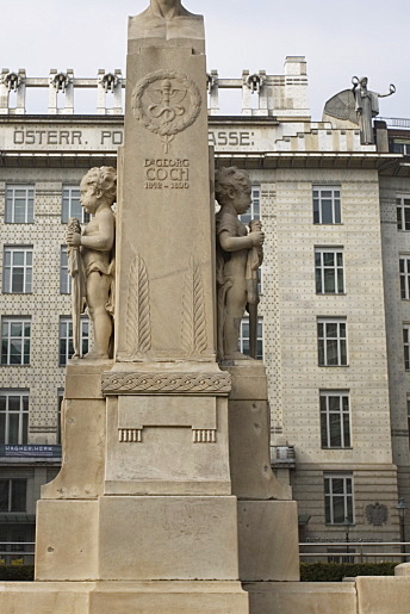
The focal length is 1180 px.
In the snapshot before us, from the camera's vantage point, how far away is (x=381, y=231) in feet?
200

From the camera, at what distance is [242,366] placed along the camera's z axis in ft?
42.2

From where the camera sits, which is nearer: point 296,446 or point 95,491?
point 95,491

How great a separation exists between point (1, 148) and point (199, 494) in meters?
49.0

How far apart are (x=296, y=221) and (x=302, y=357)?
22.3 ft

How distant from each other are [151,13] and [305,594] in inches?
264

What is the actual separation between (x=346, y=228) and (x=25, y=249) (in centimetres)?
1606

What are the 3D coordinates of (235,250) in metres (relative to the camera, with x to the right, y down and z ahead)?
(0.34, -0.62, 13.17)

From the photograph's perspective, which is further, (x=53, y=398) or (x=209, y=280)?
(x=53, y=398)

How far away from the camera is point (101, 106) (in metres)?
60.5

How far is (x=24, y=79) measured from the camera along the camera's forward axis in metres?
60.6

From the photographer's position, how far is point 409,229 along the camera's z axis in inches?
2436

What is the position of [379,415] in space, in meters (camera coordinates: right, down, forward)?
(8.36, 5.17, 57.67)

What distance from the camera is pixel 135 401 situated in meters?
12.2

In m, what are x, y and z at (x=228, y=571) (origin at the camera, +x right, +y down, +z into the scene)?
(0.22, 2.53, 11.55)

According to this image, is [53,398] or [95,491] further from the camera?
[53,398]

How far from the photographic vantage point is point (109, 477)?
11935mm

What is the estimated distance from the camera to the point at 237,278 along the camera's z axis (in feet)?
43.2

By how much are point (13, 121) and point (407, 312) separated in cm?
2218

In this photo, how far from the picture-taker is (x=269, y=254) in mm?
59447

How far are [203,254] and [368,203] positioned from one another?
47956 millimetres
